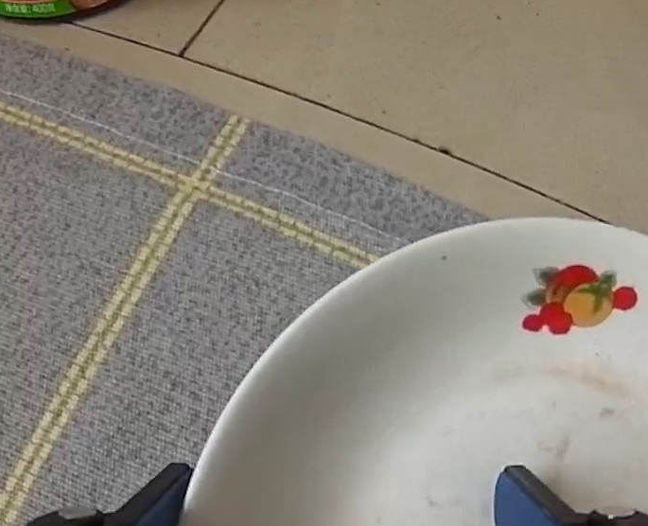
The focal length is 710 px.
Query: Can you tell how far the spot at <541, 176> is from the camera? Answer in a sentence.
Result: The distance between the lens and the spot at <541, 176> is 24.0 centimetres.
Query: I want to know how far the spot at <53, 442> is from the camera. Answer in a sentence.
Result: Seen from the camera, the spot at <53, 442> lies at a depth of 17.9 centimetres.
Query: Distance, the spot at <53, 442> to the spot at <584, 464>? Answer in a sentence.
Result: A string stretched from the spot at <53, 442> to the spot at <584, 464> would measure 14.0 centimetres.
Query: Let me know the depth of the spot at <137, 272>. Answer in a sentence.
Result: Relative to the camera, the spot at <137, 272> sits at a depth of 20.5 centimetres.
